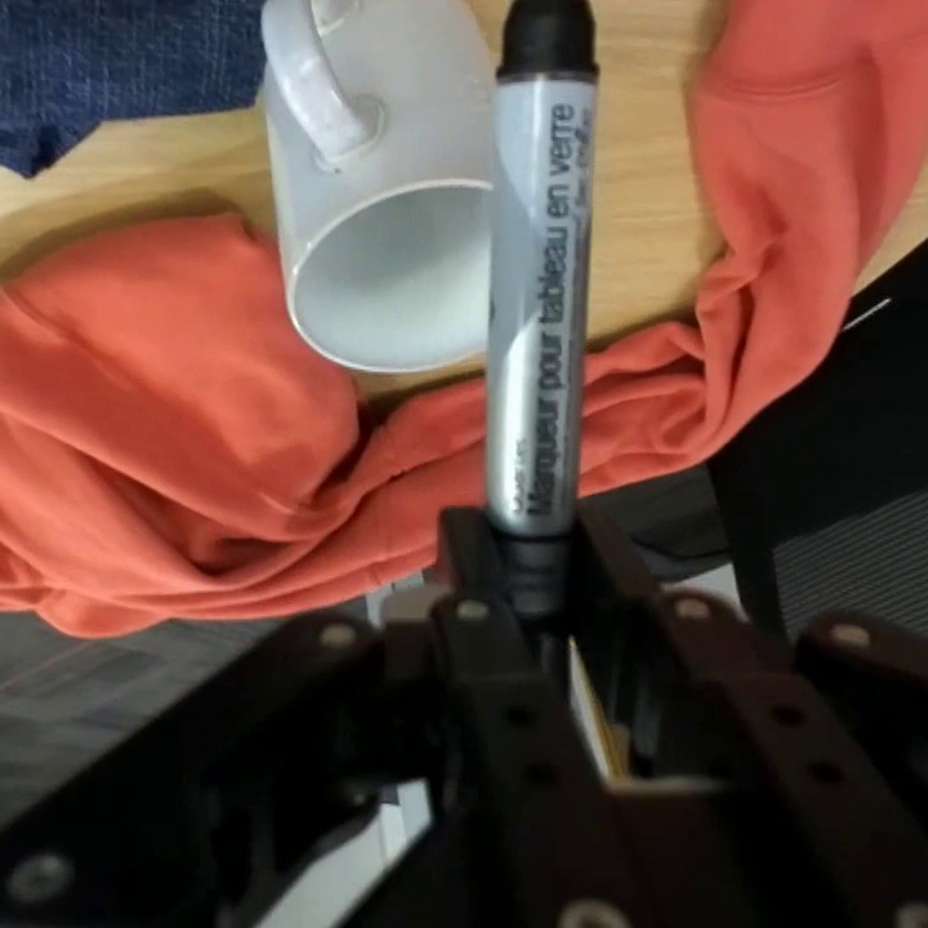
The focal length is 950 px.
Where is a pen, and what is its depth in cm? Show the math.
Position in the image: (547, 62)
Endpoints: (490, 307), (587, 311)
Apparent size = sqrt((587 - 490)**2 + (311 - 307)**2) = 97 px
Physical size ~ 1.5 cm
Depth = focal length * physical size / apparent size = 950 * 1.5 / 97 = 14.7 cm
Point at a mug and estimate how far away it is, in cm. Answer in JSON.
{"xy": [380, 66], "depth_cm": 30.3}
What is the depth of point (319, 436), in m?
0.50
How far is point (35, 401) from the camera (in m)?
0.42
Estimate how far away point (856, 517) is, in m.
1.02
